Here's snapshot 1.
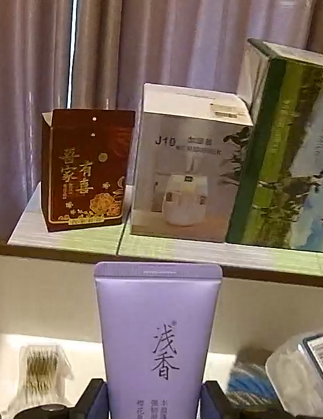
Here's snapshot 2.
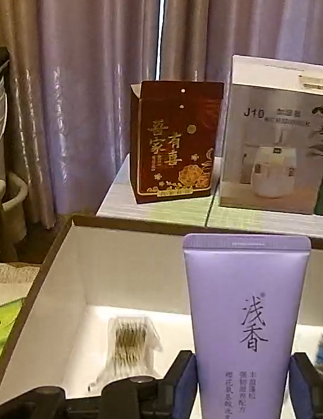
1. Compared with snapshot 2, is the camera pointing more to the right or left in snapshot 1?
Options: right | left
right
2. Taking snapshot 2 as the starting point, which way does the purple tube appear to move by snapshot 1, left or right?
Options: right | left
left
